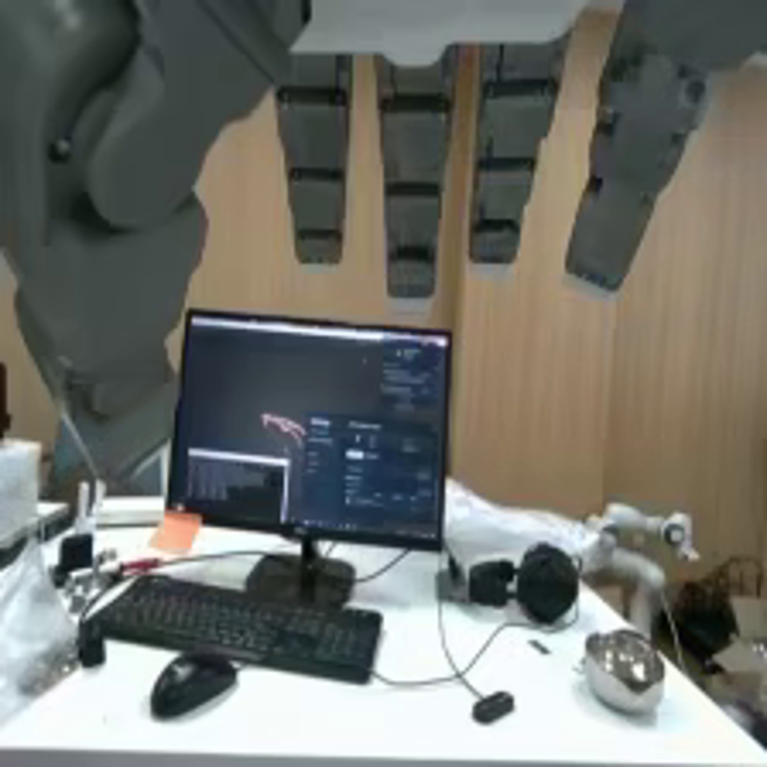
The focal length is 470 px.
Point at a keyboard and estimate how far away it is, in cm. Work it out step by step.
Location: (159, 611)
Edges: (110, 604), (373, 649)
Apparent span = √((373 - 110)² + (649 - 604)²) = 267 px
Real span ≈ 41.8 cm
Distance = focal length × real span / apparent span = 470 × 41.8 / 267 = 73.6 cm
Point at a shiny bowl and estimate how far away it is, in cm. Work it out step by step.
Location: (621, 669)
Edges: (587, 672), (662, 672)
Apparent span = 662 - 587 = 75 px
Real span ≈ 9.6 cm
Distance = focal length × real span / apparent span = 470 × 9.6 / 75 = 60.2 cm
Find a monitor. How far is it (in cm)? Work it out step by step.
Location: (306, 429)
Edges: (175, 447), (442, 466)
Apparent span = √((442 - 175)² + (466 - 447)²) = 268 px
Real span ≈ 53.5 cm
Distance = focal length × real span / apparent span = 470 × 53.5 / 268 = 93.8 cm
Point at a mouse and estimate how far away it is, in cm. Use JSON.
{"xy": [193, 679], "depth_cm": 58.2}
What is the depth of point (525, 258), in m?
2.490
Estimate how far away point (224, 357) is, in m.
0.957
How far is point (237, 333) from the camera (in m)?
0.959
